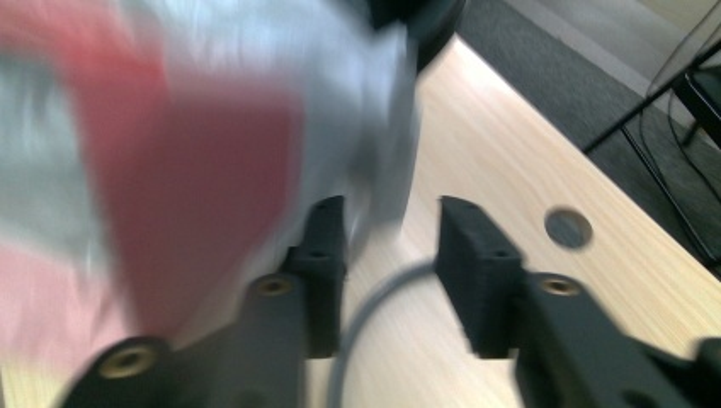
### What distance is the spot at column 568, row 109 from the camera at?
1320 mm

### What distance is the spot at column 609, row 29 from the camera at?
1516 mm

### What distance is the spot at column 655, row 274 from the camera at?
359 mm

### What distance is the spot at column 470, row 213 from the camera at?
94 mm

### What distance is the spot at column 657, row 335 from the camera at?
332 mm

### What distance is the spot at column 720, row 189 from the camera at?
1169 mm

